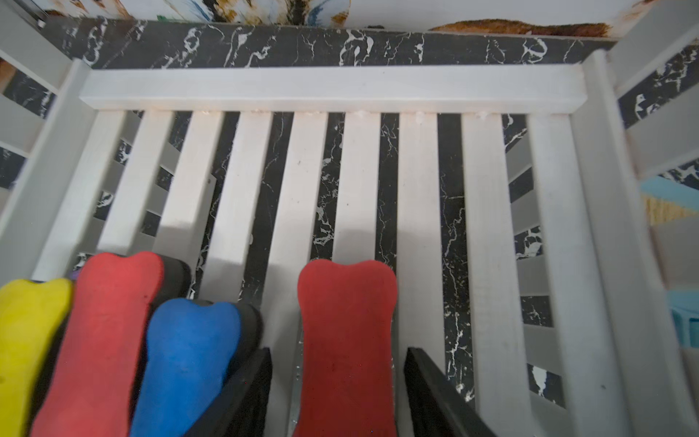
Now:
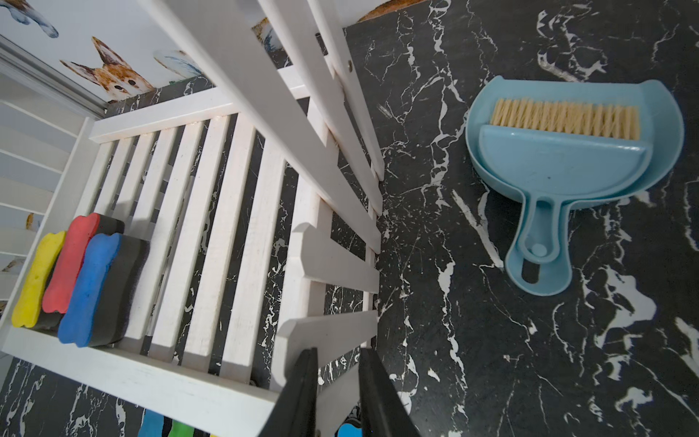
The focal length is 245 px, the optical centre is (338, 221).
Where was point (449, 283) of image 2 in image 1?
[546, 375]
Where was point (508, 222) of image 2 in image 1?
hidden
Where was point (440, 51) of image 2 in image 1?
hidden
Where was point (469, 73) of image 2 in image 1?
hidden
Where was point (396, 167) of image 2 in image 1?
hidden
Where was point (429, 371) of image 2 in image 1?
out of view
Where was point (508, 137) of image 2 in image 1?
hidden
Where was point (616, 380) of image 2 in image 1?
out of view
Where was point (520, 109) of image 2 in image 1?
hidden
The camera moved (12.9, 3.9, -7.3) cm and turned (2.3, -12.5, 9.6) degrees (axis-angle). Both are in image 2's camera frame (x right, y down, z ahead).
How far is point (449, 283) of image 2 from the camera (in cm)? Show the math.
Match in image 1: (546, 375)
Lens distortion: small, but non-square pixels can throw off triangulation
Estimated depth ≈ 22.8 cm
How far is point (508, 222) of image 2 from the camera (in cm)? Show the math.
Match in image 1: hidden, so can't triangulate
Estimated depth ≈ 22.5 cm
